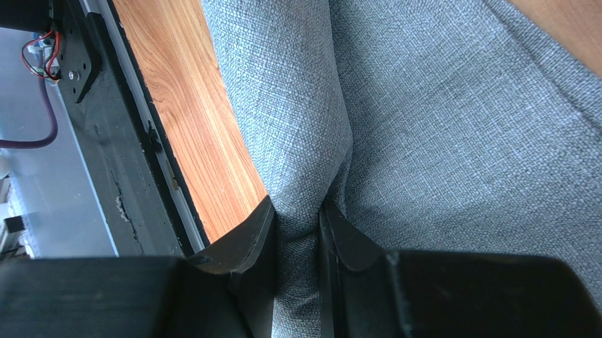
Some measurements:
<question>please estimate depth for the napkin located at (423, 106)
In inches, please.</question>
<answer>4.7in.</answer>
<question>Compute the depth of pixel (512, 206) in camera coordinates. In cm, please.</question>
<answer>Around 10.7cm.</answer>
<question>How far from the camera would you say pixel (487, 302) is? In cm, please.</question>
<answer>Around 3.0cm.</answer>
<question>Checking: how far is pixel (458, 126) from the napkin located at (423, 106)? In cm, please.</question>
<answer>Somewhere around 1.5cm.</answer>
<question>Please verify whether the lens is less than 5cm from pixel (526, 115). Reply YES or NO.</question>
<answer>NO.</answer>
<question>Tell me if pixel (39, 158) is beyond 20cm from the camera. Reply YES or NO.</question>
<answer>YES.</answer>
